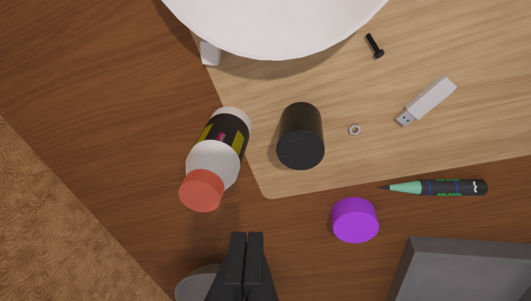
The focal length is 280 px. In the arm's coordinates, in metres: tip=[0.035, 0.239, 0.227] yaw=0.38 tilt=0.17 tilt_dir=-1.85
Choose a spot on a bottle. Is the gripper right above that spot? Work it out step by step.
Bottle: pixel (215, 159)
Going straight down, the gripper lands at: (276, 97)
Offset right in the image ≈ -0.039 m
Offset up in the image ≈ -0.016 m
Image right, in the arm's axes = (cos(yaw), sin(yaw)) = (cos(0.38), sin(0.38)) = (0.929, 0.371)
Image up, in the arm's axes = (-sin(yaw), cos(yaw)) = (-0.371, 0.929)
Move = offset right × image right + offset up × image up = -0.039 × (0.929, 0.371) + (-0.016) × (-0.371, 0.929) = (-0.030, -0.029) m
Goal = tip + move = (0.035, 0.239) + (-0.030, -0.029) = (0.005, 0.210) m
Distance to move = √((-0.030)² + (-0.029)²) = 0.042 m
Lined up (within 0.02 m)? 0.042 ≥ 0.02, so no
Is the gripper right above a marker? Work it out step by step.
Marker: pixel (442, 187)
Going straight down, the gripper lands at: (276, 97)
Offset right in the image ≈ 0.167 m
Offset up in the image ≈ -0.084 m
Image right, in the arm's axes = (cos(yaw), sin(yaw)) = (cos(0.38), sin(0.38)) = (0.929, 0.371)
Image up, in the arm's axes = (-sin(yaw), cos(yaw)) = (-0.371, 0.929)
Move = offset right × image right + offset up × image up = 0.167 × (0.929, 0.371) + (-0.084) × (-0.371, 0.929) = (0.186, -0.016) m
Goal = tip + move = (0.035, 0.239) + (0.186, -0.016) = (0.221, 0.223) m
Distance to move = √(0.186² + (-0.016)²) = 0.187 m
Lined up (within 0.02 m)? 0.187 ≥ 0.02, so no
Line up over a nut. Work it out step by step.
Nut: pixel (355, 131)
Going straight down, the gripper lands at: (276, 97)
Offset right in the image ≈ 0.076 m
Offset up in the image ≈ -0.031 m
Image right, in the arm's axes = (cos(yaw), sin(yaw)) = (cos(0.38), sin(0.38)) = (0.929, 0.371)
Image up, in the arm's axes = (-sin(yaw), cos(yaw)) = (-0.371, 0.929)
Move = offset right × image right + offset up × image up = 0.076 × (0.929, 0.371) + (-0.031) × (-0.371, 0.929) = (0.082, -0.001) m
Goal = tip + move = (0.035, 0.239) + (0.082, -0.001) = (0.117, 0.238) m
Distance to move = √(0.082² + (-0.001)²) = 0.082 m
Lined up to begin with (within 0.02 m)? 0.082 ≥ 0.02, so no
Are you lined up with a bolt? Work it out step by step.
Bolt: pixel (375, 46)
Going straight down, the gripper lands at: (276, 97)
Offset right in the image ≈ 0.079 m
Offset up in the image ≈ 0.048 m
Image right, in the arm's axes = (cos(yaw), sin(yaw)) = (cos(0.38), sin(0.38)) = (0.929, 0.371)
Image up, in the arm's axes = (-sin(yaw), cos(yaw)) = (-0.371, 0.929)
Move = offset right × image right + offset up × image up = 0.079 × (0.929, 0.371) + 0.048 × (-0.371, 0.929) = (0.056, 0.074) m
Goal = tip + move = (0.035, 0.239) + (0.056, 0.074) = (0.091, 0.313) m
Distance to move = √(0.056² + 0.074²) = 0.093 m
Lined up (within 0.02 m)? 0.093 ≥ 0.02, so no
